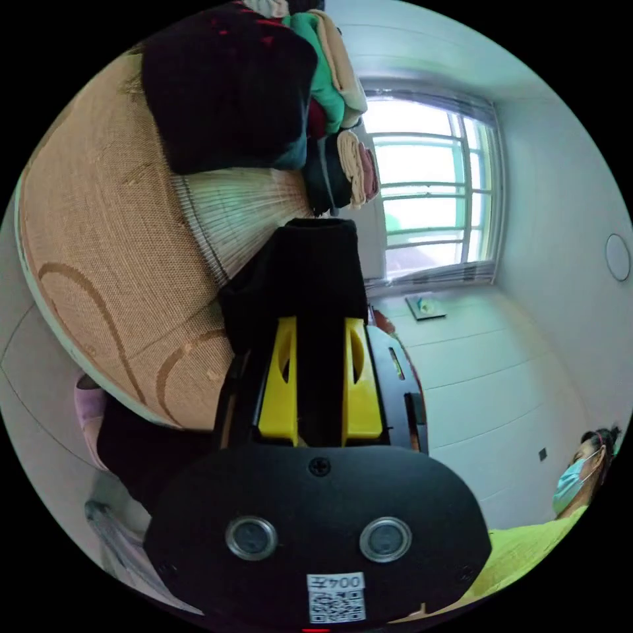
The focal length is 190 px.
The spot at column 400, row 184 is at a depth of 216.5 cm.
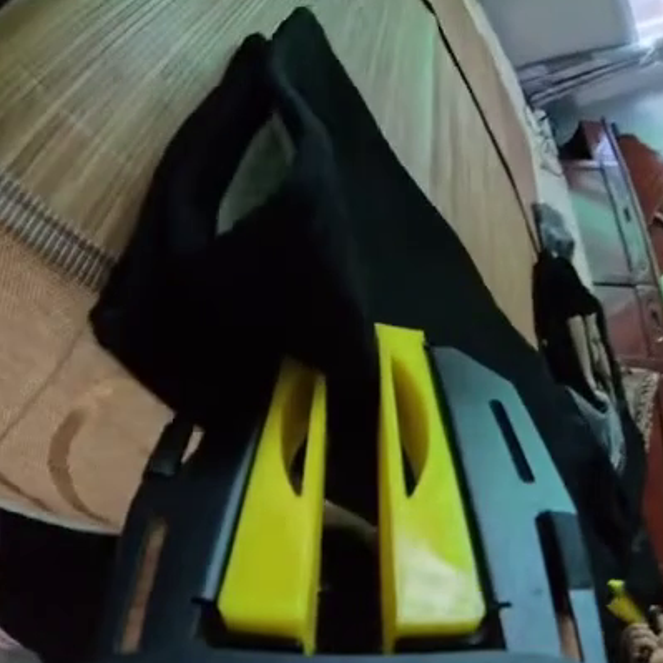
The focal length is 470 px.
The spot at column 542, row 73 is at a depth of 257.8 cm.
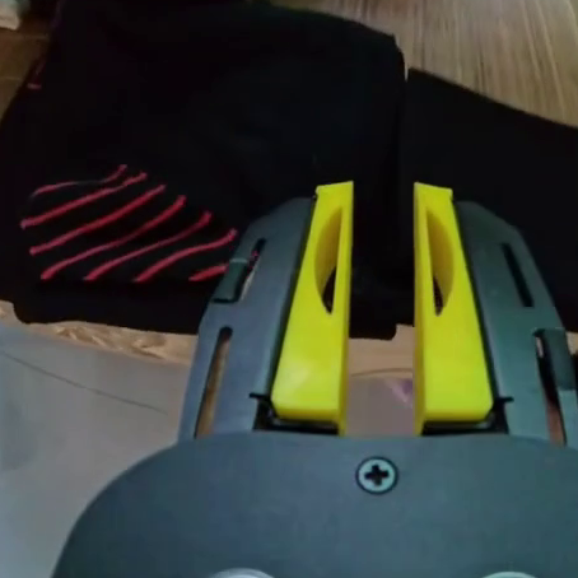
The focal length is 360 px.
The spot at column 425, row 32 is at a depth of 35.6 cm.
